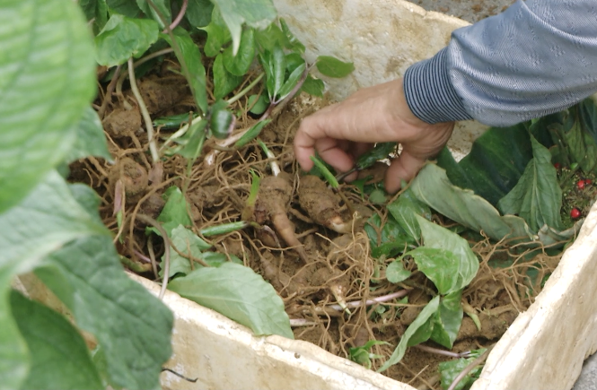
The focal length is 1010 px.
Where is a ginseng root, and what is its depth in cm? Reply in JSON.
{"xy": [277, 210], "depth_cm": 88.5}
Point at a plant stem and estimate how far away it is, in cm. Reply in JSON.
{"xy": [144, 112], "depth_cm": 90.9}
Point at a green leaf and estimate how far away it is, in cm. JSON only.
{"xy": [237, 297], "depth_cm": 79.0}
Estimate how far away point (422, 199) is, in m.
0.914
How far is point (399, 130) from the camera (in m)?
0.911
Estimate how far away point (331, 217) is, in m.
0.896
